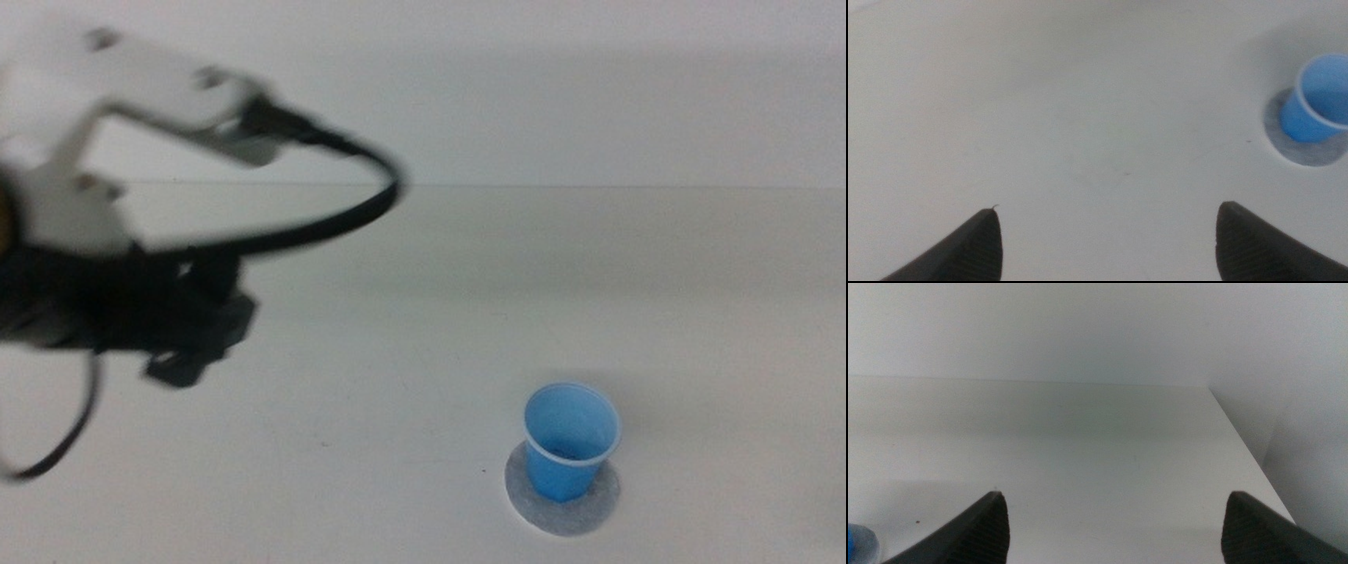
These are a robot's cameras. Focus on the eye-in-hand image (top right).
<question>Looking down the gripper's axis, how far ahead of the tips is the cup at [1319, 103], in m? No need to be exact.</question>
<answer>0.25 m</answer>
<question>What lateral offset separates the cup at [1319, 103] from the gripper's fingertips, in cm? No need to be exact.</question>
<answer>23 cm right</answer>
